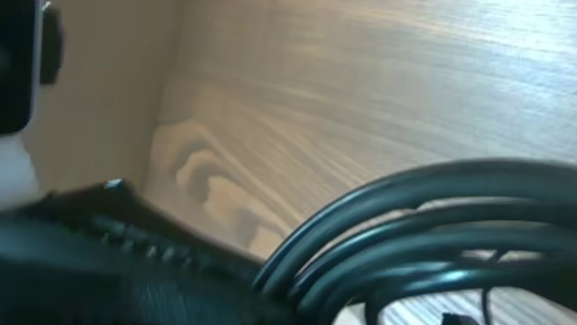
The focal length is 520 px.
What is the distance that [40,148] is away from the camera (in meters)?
0.771

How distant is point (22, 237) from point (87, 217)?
1.8 cm

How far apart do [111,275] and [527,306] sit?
290 mm

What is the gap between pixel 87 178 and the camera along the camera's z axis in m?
0.815

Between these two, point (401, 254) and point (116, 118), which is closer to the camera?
point (401, 254)

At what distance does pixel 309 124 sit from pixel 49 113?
42.9 centimetres

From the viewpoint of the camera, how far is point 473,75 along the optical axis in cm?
36.0

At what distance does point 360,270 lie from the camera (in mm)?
98

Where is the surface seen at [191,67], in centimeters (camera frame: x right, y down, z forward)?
(-13.4, -13.4, 74.8)

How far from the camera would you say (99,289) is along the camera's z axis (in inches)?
4.14

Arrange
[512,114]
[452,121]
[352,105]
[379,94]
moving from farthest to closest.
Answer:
[352,105]
[379,94]
[452,121]
[512,114]

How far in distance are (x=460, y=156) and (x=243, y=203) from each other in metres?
0.302

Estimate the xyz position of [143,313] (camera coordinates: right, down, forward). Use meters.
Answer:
(-0.027, 0.029, 0.104)

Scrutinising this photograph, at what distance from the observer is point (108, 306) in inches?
4.15

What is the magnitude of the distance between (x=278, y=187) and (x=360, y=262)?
45.3cm

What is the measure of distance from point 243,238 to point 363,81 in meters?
0.247

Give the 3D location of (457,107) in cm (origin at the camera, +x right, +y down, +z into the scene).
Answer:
(12.6, -4.1, 36.9)

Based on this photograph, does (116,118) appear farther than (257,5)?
Yes

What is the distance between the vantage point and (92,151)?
0.807 metres

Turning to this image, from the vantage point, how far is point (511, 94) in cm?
33.3

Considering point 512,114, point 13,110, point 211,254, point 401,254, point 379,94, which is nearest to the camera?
point 401,254

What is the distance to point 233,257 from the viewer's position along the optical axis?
11.5cm

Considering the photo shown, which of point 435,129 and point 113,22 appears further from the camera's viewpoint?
point 113,22
